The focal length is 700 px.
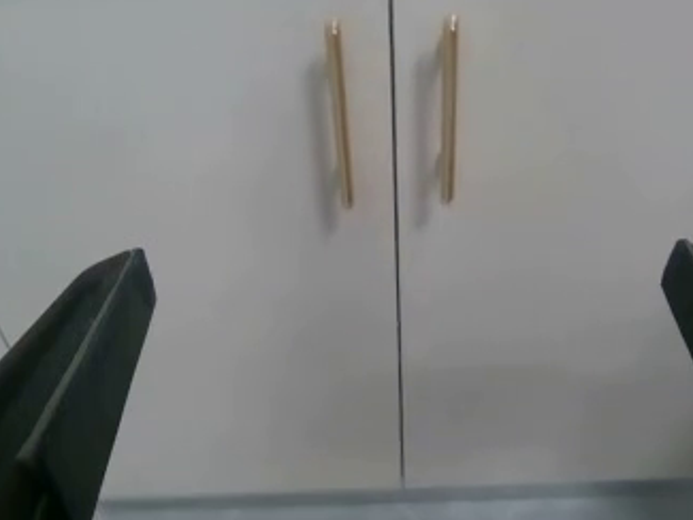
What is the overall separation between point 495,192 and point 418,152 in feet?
0.237

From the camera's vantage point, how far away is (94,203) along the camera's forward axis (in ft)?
1.839

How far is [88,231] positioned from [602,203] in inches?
16.45

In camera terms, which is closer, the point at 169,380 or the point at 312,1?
the point at 312,1

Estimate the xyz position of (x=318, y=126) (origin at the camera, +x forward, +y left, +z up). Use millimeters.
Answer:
(514, 20, 96)

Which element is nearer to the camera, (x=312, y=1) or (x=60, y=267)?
(x=312, y=1)

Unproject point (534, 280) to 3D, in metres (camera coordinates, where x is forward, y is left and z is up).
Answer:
(0.610, -0.165, -0.018)

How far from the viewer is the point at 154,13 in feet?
1.513

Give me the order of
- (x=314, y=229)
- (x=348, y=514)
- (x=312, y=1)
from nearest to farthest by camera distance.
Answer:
(x=312, y=1) → (x=314, y=229) → (x=348, y=514)

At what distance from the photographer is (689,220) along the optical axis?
0.566m

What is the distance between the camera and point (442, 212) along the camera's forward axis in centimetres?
56.3

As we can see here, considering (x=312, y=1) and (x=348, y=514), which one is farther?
(x=348, y=514)

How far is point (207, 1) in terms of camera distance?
1.494 ft

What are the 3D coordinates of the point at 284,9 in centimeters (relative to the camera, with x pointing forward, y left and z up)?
(45.8, 4.0, 16.0)

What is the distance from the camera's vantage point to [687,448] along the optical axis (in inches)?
30.39

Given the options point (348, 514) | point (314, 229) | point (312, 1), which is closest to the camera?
point (312, 1)

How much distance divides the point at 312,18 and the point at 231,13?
0.171ft

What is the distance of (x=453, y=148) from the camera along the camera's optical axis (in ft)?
1.645

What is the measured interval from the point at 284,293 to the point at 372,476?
305 mm

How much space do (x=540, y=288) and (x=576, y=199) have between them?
0.097 meters

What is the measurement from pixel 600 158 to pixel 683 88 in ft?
0.241

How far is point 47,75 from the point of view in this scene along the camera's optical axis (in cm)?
49.1

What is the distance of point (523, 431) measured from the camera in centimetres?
75.3
